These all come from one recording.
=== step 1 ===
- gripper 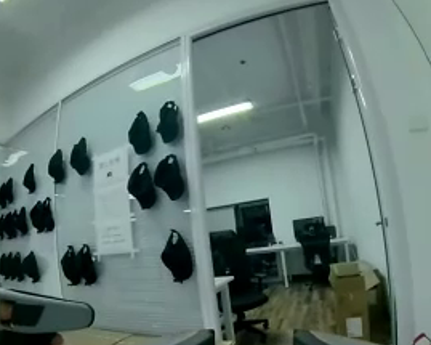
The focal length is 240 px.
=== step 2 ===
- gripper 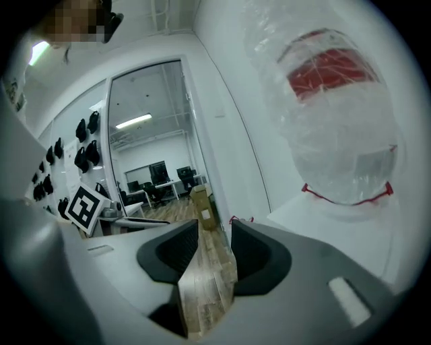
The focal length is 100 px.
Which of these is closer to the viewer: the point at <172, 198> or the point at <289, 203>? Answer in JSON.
{"estimate": "point at <289, 203>"}
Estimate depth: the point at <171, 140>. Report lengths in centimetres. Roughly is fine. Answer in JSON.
{"estimate_cm": 428}
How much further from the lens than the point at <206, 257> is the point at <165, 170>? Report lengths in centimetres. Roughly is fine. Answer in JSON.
{"estimate_cm": 324}
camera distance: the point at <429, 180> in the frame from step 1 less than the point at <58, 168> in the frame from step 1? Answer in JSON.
{"estimate": true}
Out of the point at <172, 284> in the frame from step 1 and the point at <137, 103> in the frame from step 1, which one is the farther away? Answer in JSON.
{"estimate": "point at <137, 103> in the frame from step 1"}
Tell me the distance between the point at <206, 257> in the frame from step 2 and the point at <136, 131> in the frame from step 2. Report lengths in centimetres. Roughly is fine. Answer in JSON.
{"estimate_cm": 511}
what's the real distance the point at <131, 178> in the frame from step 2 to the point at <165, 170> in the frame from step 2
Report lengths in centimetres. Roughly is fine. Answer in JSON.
{"estimate_cm": 175}
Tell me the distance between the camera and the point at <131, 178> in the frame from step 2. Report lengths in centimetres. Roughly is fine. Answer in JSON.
{"estimate_cm": 394}
